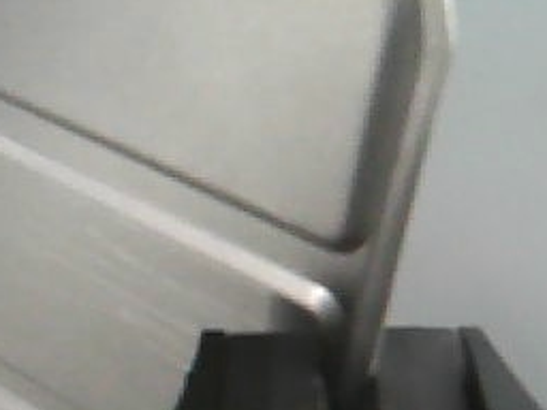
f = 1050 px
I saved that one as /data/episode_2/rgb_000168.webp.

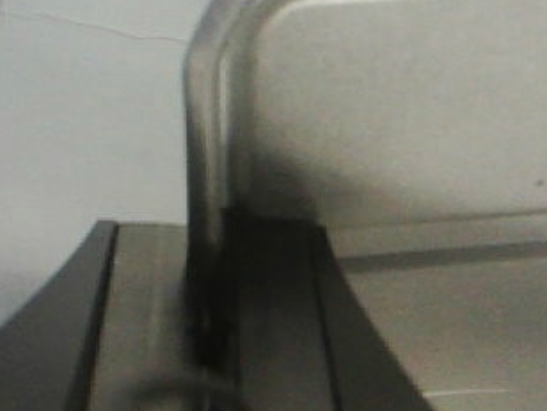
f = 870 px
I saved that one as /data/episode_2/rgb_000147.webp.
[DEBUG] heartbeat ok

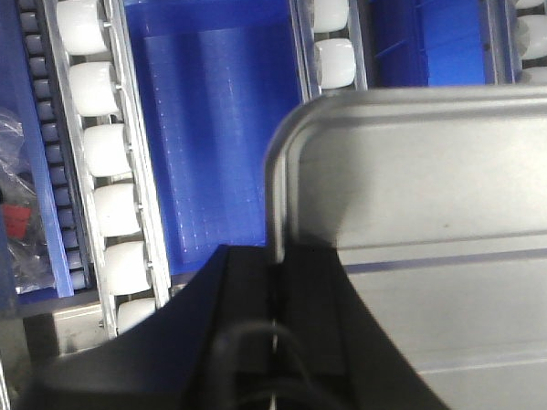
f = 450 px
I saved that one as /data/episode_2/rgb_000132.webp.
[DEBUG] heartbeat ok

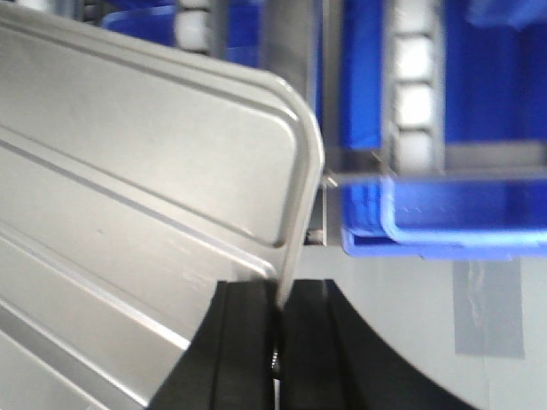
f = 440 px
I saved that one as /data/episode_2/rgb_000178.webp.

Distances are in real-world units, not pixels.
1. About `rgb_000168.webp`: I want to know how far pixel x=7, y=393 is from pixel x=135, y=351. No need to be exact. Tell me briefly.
28 millimeters or so.
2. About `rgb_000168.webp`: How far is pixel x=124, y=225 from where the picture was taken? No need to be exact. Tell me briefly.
The depth is 125 millimeters.
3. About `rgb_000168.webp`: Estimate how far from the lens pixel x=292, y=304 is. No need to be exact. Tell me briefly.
About 116 millimeters from the camera.
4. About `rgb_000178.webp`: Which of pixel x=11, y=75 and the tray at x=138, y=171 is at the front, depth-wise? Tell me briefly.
The tray at x=138, y=171 is closer to the camera.
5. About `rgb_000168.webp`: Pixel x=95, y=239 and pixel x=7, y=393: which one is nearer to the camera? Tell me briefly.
Pixel x=95, y=239 is closer.
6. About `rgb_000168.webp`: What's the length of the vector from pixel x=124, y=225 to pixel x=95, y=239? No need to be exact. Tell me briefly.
Straight line: 6 millimeters.
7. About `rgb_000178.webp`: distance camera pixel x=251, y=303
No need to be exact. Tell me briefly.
Pixel x=251, y=303 sits about 104 millimeters away.
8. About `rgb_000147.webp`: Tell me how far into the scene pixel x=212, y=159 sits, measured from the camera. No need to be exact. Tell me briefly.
115 millimeters from the camera.
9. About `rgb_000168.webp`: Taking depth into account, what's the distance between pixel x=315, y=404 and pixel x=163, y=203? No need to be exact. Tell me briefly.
35 millimeters or so.
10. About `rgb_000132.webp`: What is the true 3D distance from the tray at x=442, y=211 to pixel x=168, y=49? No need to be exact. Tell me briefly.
roughly 709 millimeters
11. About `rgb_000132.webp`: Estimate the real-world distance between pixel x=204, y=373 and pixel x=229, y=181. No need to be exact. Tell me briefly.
It's about 716 millimeters.
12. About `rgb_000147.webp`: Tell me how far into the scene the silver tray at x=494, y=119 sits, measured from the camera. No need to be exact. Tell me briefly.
Somewhere near 124 millimeters.
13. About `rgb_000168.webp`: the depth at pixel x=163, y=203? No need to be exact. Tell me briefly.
123 millimeters, roughly.
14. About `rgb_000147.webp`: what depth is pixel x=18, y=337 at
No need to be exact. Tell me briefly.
Its depth is about 85 millimeters.
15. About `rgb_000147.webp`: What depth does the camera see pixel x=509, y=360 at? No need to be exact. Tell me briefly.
That's 149 millimeters.
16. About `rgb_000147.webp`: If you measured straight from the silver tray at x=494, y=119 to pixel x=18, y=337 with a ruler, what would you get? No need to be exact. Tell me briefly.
Roughly 72 millimeters in a straight line.
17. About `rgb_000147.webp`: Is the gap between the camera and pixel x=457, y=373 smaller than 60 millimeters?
No.
